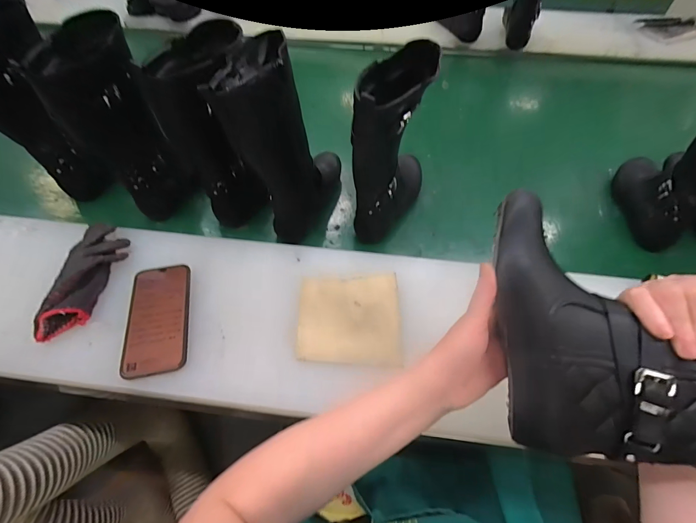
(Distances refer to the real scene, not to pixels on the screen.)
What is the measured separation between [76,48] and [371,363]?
54.3 centimetres

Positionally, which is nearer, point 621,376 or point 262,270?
point 621,376

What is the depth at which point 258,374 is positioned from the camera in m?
0.435

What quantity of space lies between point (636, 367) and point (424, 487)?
1.130 feet

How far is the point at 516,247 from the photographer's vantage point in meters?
0.295

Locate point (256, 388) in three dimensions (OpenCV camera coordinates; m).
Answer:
(-0.113, 0.156, 0.427)

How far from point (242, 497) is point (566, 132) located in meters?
0.978

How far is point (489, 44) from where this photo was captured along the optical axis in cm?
108.9

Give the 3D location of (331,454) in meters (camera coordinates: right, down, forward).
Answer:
(-0.014, 0.165, 0.297)

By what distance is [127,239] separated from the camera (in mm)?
546

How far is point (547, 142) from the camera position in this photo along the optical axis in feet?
2.701

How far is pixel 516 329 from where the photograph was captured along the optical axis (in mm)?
287

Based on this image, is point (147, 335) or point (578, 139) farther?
point (578, 139)

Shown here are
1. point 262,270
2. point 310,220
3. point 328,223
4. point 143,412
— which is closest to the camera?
point 262,270

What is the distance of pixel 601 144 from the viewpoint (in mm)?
809

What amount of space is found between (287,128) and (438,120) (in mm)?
506

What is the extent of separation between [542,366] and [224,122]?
416 millimetres

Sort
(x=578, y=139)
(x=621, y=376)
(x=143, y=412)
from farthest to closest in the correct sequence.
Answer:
(x=143, y=412)
(x=578, y=139)
(x=621, y=376)

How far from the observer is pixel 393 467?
1.637ft

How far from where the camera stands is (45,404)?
836mm

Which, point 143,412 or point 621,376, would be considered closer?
point 621,376

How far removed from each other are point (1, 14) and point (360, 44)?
0.851 metres

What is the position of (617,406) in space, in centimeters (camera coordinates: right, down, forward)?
(20.2, 10.9, 25.9)
